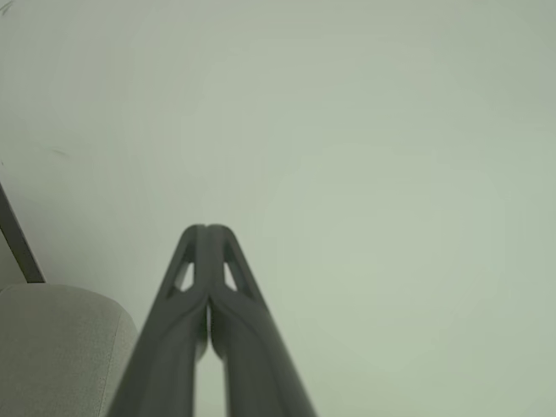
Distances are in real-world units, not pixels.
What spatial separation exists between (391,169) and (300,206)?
0.565ft

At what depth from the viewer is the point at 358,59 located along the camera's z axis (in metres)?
0.667

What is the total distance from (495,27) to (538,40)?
7.3 cm

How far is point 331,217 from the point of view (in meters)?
0.797

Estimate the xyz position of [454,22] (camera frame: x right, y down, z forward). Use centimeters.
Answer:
(26.3, -28.1, 65.6)

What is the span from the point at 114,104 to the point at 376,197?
48.6cm

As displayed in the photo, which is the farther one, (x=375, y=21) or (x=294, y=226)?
(x=294, y=226)

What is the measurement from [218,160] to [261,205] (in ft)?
0.397

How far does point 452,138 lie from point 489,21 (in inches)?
7.24

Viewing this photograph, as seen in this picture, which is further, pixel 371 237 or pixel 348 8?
pixel 371 237

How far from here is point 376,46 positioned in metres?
0.662

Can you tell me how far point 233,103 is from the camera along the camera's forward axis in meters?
0.669

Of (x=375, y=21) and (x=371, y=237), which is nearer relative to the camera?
(x=375, y=21)

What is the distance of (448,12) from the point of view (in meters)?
0.648

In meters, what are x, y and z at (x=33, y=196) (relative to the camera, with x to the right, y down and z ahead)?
(-0.445, -0.022, 0.693)

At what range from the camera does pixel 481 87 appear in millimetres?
702

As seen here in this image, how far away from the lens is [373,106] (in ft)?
2.320

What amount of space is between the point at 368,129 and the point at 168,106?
1.106 feet

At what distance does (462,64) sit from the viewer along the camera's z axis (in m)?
0.685

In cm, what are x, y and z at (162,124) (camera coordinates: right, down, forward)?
(-19.1, -14.0, 66.7)

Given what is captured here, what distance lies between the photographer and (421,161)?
2.500 feet
